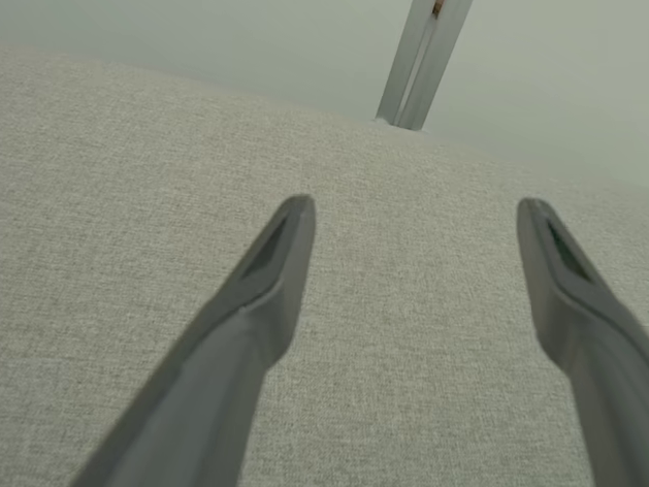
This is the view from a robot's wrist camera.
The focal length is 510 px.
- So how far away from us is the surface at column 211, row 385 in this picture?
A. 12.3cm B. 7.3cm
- B
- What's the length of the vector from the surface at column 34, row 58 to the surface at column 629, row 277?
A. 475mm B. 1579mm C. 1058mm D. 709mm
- A
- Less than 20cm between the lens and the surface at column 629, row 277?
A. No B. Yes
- A
